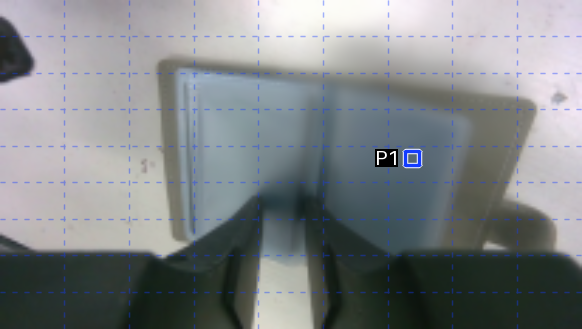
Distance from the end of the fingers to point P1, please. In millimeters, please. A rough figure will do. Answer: 63
